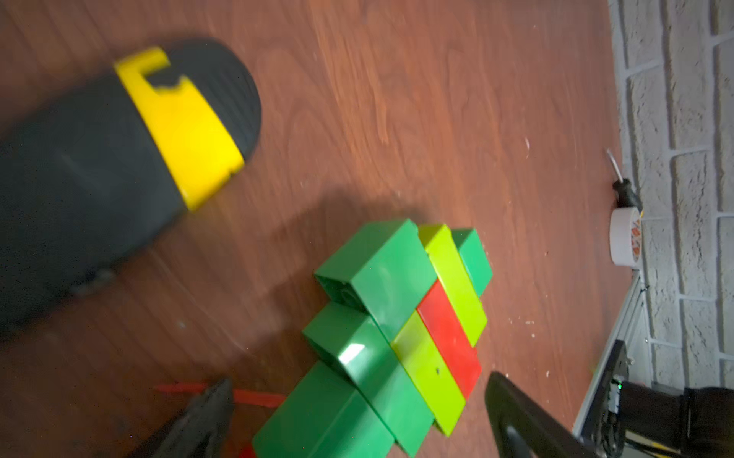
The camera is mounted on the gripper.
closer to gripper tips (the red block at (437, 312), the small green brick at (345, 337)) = The small green brick.
